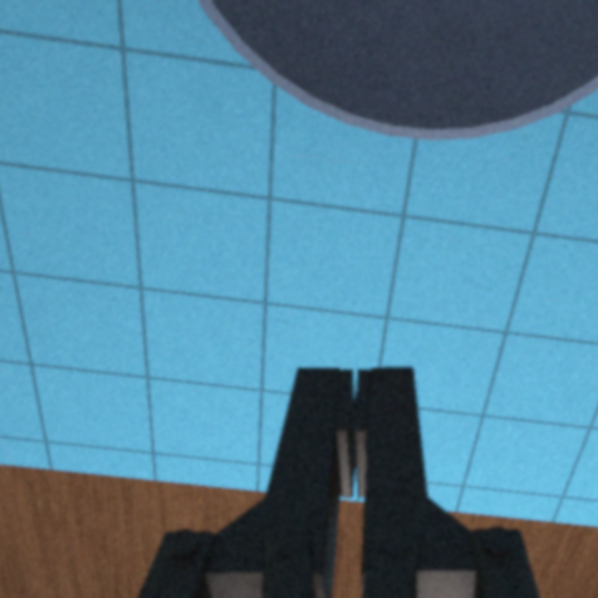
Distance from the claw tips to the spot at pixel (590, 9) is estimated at 121 millimeters.
